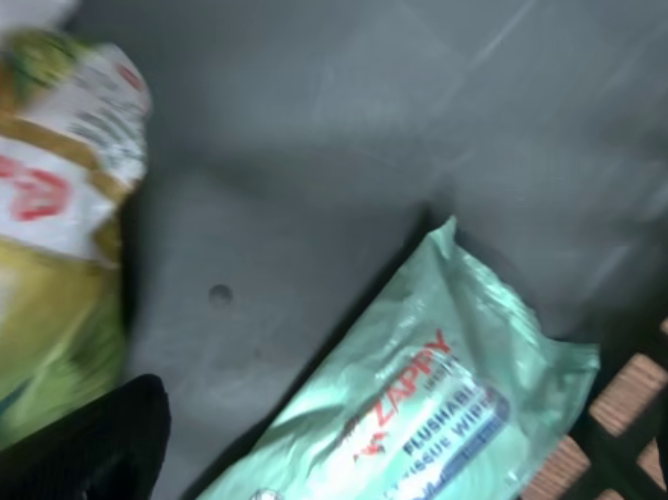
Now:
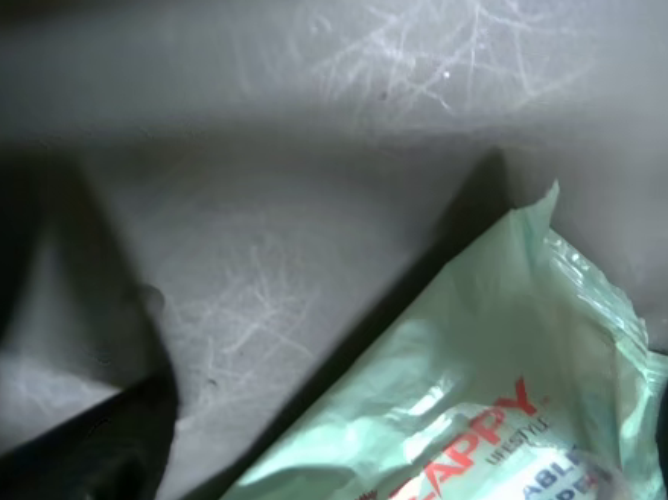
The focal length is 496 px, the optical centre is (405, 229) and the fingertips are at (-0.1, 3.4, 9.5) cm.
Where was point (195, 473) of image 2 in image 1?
[245, 421]
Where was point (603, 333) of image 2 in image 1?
[498, 311]
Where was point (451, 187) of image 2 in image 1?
[402, 230]
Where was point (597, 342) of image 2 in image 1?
[493, 315]
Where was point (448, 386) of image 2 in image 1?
[398, 338]
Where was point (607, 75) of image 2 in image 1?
[487, 157]
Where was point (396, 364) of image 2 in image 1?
[368, 330]
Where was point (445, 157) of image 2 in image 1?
[396, 209]
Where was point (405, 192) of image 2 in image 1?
[373, 231]
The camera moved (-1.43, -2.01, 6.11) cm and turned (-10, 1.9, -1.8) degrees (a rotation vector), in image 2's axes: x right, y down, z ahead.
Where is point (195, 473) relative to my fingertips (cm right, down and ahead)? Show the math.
Same point in image 1: (245, 421)
Lens distortion: small
Corrected for the turn = (245, 421) rotated by (10, -1.9, 1.8) degrees = (231, 323)
Shift in y = 323 - 473 = -150 px
Pixels from centre = 323 - 229 = 94 px
Depth = (focal length × move down - pixels from centre × move ahead) / shift = (496 × (-2.01) - 94 × 6.11) / (-150) = (-996.96 - 574.34) / (-150) = -1571.3 / (-150) = 10.5 cm
Right of the camera = (x - centre x) × depth / focal length = (195 - 405) × 10.5 / 496 = -4.4 cm
Down from the camera = (y - centre y) × depth / focal length = (473 - 229) × 10.5 / 496 = 5.2 cm
Offset = (right, down, depth) - fingertips = (-4.4, 5.2, 10.5) - (-0.1, 3.4, 9.5) = (-4.3, 1.8, 1.0) cm
Would closing now pinch that exact spot? no
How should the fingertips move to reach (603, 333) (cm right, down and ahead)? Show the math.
Same point in image 1: (498, 311)
Lens distortion: small
Corrected for the turn = (498, 311) rotated by (10, -1.9, 1.8) degrees = (479, 226)
Shift in x = 479 - 603 = -124 px
Pixels from centre = 479 - 405 = 74 px
Depth = (focal length × move right - pixels from centre × move ahead) / shift = (496 × (-1.43) - 74 × 6.11) / (-124) = (-709.28 - 452.14) / (-124) = -1161.42 / (-124) = 9.4 cm
Right of the camera = (x - centre x) × depth / focal length = (603 - 405) × 9.4 / 496 = 3.8 cm
Down from the camera = (y - centre y) × depth / focal length = (333 - 229) × 9.4 / 496 = 2.0 cm
Offset = (right, down, depth) - fingertips = (3.8, 2.0, 9.4) - (-0.1, 3.4, 9.5) = (3.9, -1.4, -0.1) cm
Would closing now pinch that exact spot? maybe
